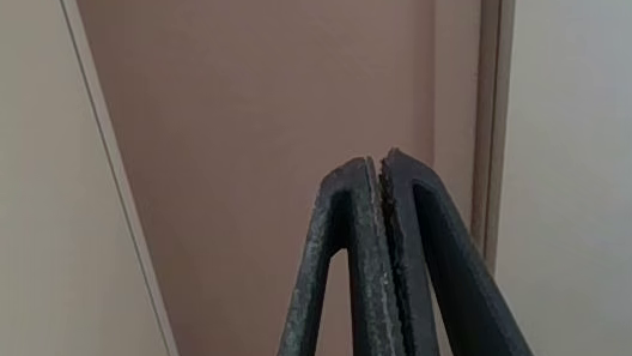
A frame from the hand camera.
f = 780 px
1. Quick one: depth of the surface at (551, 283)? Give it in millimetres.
About 724mm.
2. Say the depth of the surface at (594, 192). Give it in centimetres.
66.1cm or so.
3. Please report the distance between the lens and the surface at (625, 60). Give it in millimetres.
About 590mm from the camera.
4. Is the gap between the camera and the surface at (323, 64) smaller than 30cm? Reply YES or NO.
NO
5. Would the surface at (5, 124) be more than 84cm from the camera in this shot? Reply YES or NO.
NO
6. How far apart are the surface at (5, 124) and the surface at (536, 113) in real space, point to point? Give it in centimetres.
Looks like 39.9cm.
